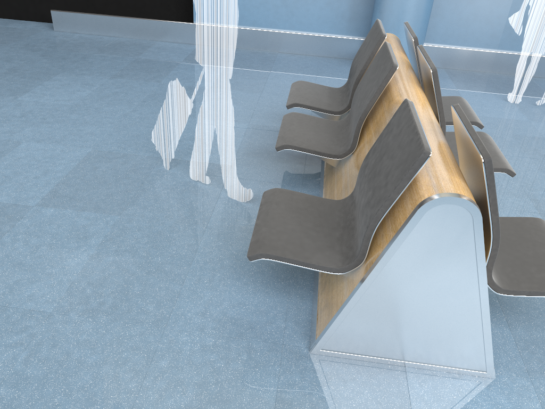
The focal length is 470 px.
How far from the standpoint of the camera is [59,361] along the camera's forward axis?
5.87ft

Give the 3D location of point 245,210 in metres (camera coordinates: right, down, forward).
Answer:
(-0.16, 0.03, 2.75)

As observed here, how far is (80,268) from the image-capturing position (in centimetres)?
224

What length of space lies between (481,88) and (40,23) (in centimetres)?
551

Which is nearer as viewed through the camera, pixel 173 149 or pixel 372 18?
pixel 173 149

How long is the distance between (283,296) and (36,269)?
1162 mm

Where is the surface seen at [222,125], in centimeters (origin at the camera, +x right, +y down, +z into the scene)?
(-28, -44, 264)

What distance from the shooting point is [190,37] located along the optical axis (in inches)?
226

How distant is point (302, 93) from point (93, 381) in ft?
7.51

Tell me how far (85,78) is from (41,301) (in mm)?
3031

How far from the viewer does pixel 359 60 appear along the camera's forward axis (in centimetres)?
315

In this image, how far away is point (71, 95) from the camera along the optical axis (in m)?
4.10

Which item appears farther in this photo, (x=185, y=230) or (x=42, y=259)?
(x=185, y=230)

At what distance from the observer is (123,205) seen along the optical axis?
2707 mm

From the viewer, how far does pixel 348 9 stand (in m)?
5.40

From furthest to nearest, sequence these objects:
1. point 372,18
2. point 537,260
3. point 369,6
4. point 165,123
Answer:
1. point 369,6
2. point 372,18
3. point 165,123
4. point 537,260

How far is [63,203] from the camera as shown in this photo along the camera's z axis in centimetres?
269

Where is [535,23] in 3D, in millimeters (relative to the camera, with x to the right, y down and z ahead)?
(2389, -1643, 4293)

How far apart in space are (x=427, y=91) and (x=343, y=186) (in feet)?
2.50

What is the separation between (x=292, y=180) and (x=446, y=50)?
11.4 ft

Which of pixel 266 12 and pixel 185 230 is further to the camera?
pixel 266 12

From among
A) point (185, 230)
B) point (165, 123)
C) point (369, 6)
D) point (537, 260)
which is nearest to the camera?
point (537, 260)

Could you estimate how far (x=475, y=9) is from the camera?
5.24 meters
